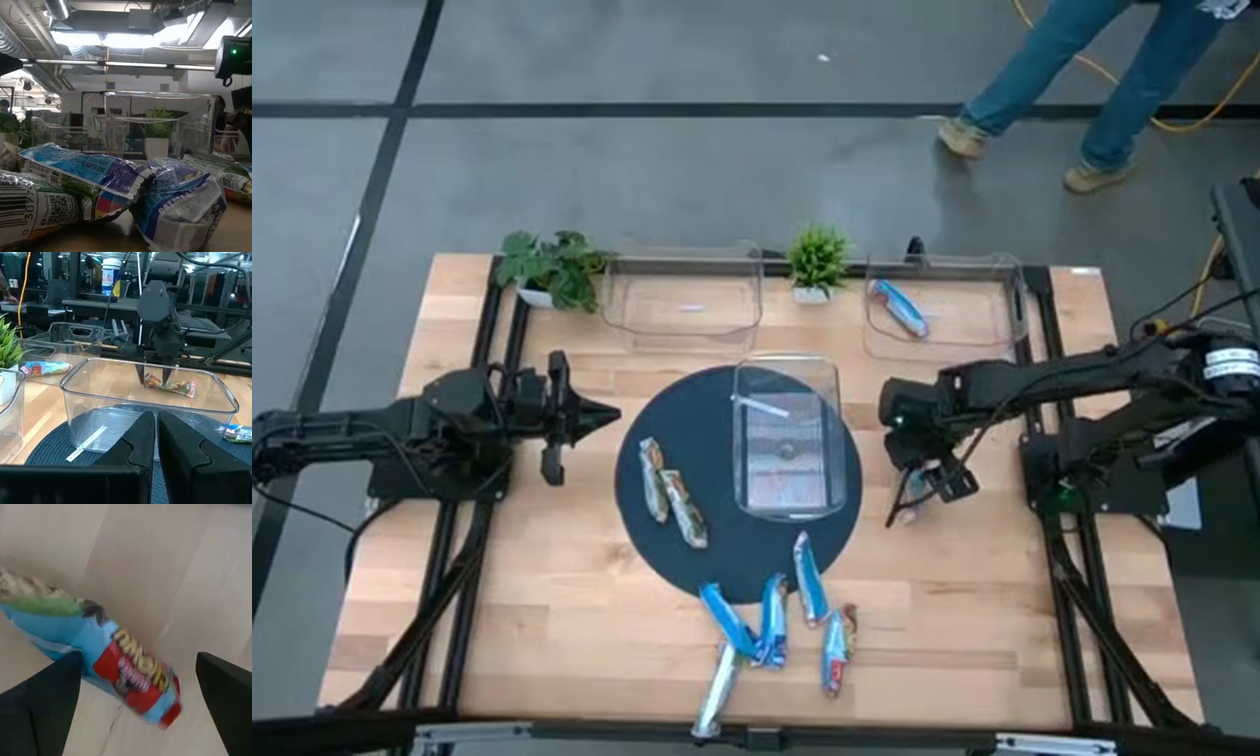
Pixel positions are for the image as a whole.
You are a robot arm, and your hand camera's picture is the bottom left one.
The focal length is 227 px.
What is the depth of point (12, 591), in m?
0.087
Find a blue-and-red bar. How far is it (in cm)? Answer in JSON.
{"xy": [61, 622], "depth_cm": 9.6}
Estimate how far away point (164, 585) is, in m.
0.118
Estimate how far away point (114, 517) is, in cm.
11.1
